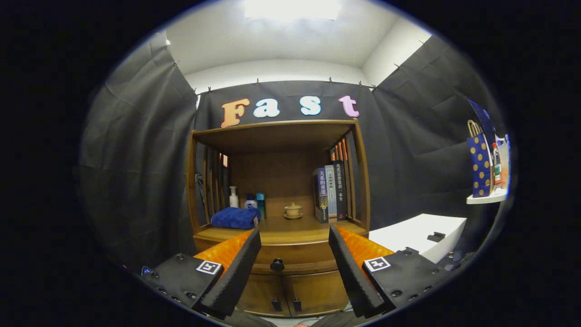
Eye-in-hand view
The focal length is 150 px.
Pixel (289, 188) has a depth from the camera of 30.7 inches.
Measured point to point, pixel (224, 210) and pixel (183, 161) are 33.3 inches apart.
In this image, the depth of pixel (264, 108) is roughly 48.6 inches.
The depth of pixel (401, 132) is 44.1 inches.
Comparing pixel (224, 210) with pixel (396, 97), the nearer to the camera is pixel (224, 210).
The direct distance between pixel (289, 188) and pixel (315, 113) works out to 33.9 inches.
